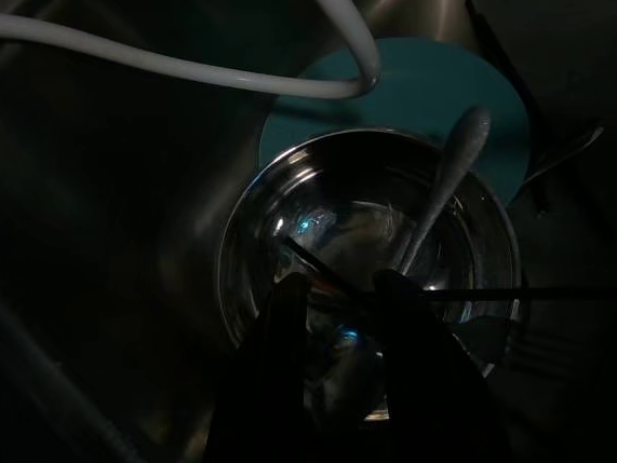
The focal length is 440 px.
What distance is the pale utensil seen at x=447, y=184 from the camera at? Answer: I'd say 256 millimetres.
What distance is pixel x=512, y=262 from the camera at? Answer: I'd say 246 millimetres.
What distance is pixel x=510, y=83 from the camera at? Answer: I'd say 359 millimetres.
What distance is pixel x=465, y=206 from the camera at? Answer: I'd say 259 millimetres.
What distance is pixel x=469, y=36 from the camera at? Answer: I'd say 413 millimetres.
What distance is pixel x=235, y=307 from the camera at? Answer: I'd say 280 millimetres.
